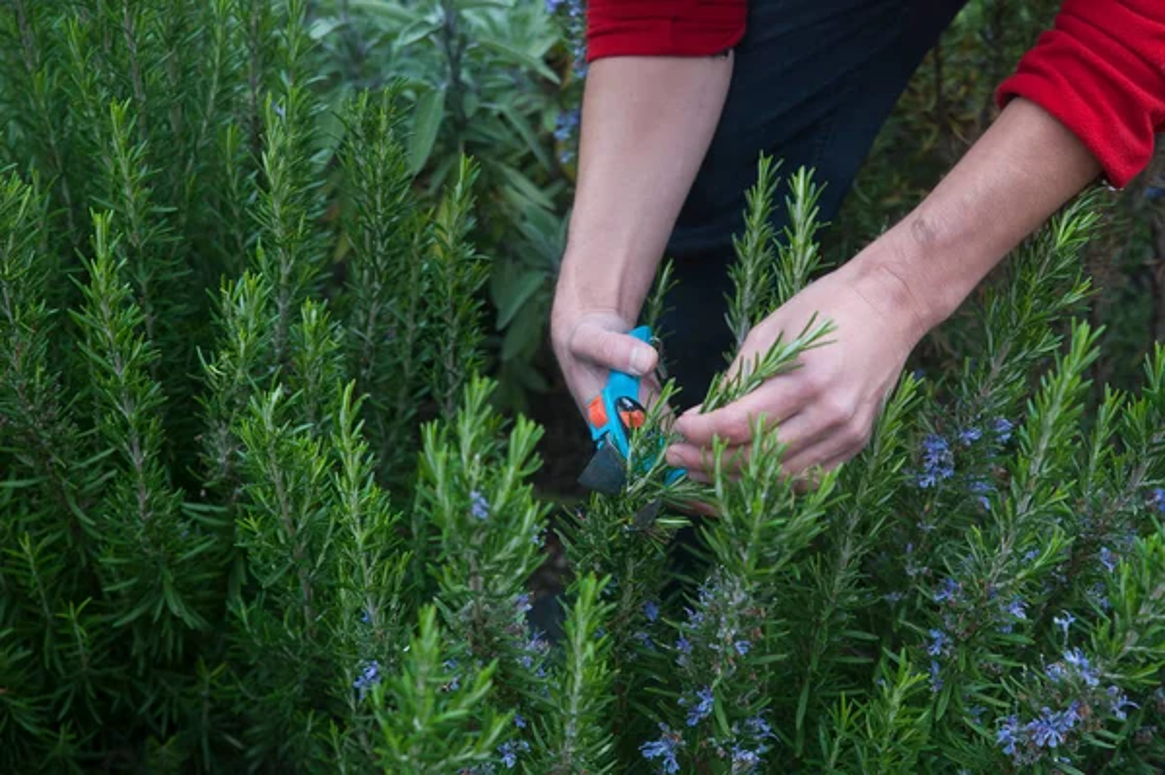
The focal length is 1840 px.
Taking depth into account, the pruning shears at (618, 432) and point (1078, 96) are 35.1 cm apart.
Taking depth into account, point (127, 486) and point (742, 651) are 40.2 cm apart.
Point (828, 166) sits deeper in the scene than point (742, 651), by 54.8 cm.
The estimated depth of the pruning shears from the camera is 116.5 cm.
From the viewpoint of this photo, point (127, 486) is 113.0 cm away.
